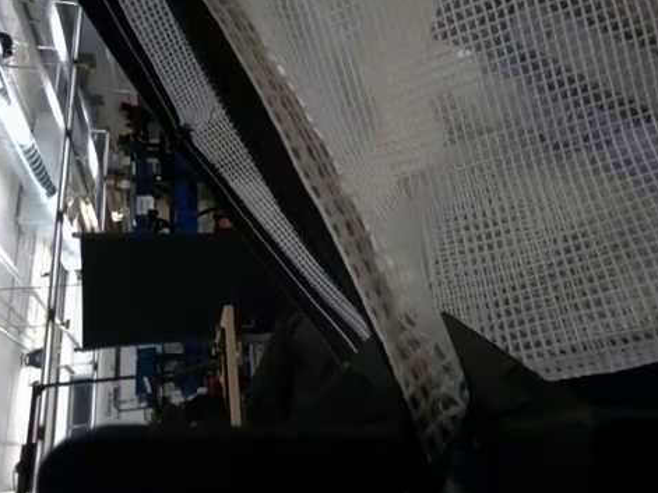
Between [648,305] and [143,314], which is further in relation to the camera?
[143,314]

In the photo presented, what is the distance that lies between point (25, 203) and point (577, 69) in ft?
18.569

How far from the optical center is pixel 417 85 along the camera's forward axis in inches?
7.09

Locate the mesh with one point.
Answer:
(548, 192)

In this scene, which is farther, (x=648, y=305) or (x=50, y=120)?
(x=50, y=120)

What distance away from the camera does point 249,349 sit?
279.0 centimetres

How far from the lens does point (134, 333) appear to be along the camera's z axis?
3.401 meters

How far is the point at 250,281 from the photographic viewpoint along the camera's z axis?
3668mm

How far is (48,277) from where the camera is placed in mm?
4795

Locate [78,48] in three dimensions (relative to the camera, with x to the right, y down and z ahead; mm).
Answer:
(-2631, -2099, 5011)

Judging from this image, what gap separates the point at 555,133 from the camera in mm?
165

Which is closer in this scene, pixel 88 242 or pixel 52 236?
pixel 88 242

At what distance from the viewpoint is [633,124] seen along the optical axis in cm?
15.7

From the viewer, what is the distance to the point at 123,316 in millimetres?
3400

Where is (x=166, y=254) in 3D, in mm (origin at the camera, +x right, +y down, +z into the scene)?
(-1227, 65, 3565)

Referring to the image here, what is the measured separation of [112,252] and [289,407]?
338.0 cm

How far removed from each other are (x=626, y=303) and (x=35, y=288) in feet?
18.071

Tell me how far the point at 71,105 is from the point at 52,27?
802 mm
